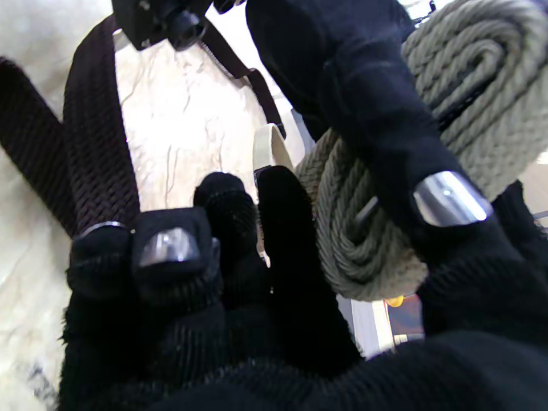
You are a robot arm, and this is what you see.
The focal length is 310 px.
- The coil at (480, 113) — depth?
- 9.5 cm
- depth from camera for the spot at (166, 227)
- 6.9 cm
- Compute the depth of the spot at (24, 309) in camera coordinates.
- 14.2 cm
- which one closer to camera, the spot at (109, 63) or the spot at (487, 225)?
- the spot at (487, 225)
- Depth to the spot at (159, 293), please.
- 6.8 cm
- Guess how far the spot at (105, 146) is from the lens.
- 15.8 cm
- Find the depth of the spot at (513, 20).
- 9.0 cm
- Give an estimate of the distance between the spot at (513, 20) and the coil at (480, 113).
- 2.5 cm
